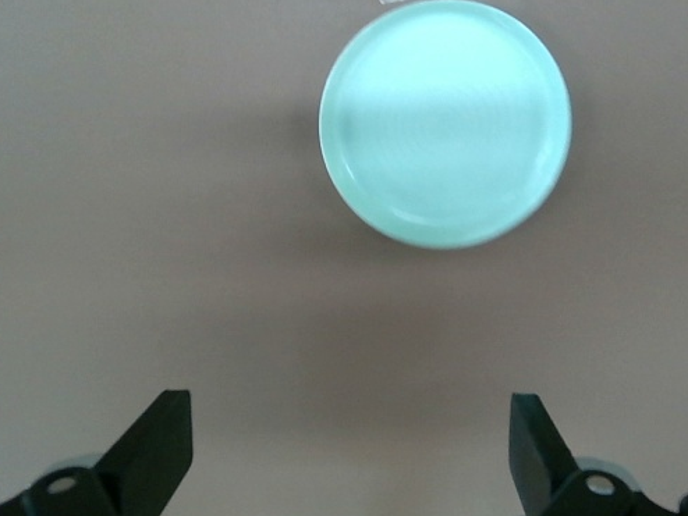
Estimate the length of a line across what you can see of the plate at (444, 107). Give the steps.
Real size ≈ 18.4 cm
Edges: (319, 123), (570, 123)
Size in the image = 570 - 319 = 251 px
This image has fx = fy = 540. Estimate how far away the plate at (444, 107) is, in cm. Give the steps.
Depth = focal length · real size / size in the image = 540 · 18.4 / 251 = 39.6 cm
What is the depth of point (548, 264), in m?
0.442
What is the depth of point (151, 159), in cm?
42.6
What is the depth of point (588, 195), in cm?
42.3
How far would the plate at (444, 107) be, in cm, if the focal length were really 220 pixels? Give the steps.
Depth = focal length · real size / size in the image = 220 · 18.4 / 251 = 16.1 cm
